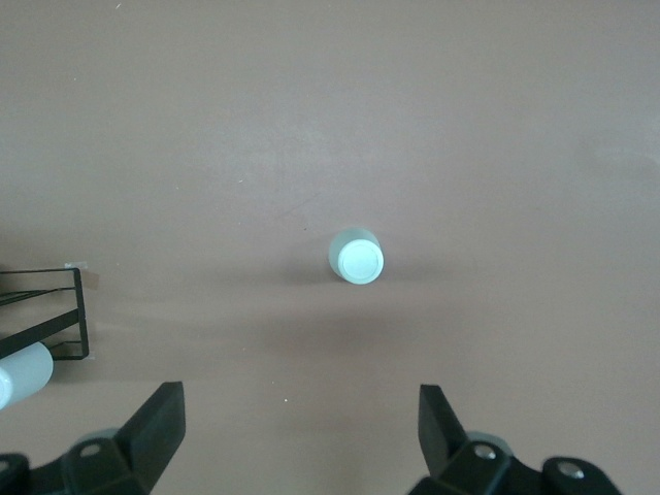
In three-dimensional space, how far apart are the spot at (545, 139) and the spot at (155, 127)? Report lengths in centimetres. ~55 centimetres.
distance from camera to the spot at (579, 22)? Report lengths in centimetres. ~55 centimetres.
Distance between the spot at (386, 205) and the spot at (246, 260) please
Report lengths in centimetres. ~21 centimetres.
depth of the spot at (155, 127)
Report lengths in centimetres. ~54 centimetres.
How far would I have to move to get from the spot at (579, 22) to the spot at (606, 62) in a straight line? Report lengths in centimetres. ~7 centimetres.
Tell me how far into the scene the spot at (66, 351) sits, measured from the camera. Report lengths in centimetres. ~57 centimetres.
